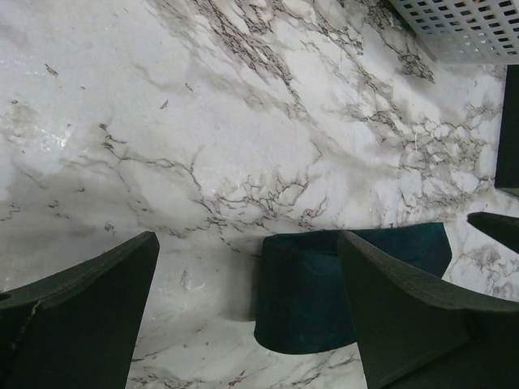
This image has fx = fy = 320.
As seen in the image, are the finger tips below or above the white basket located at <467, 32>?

The finger tips appear below the white basket located at <467, 32> in the image.

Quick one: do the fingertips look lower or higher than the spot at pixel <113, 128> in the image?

The fingertips are lower in the image.

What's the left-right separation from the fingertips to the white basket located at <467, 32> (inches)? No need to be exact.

Just about 7 inches to the right.

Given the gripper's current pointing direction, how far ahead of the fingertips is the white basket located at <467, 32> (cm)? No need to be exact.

Still 21 centimetres.

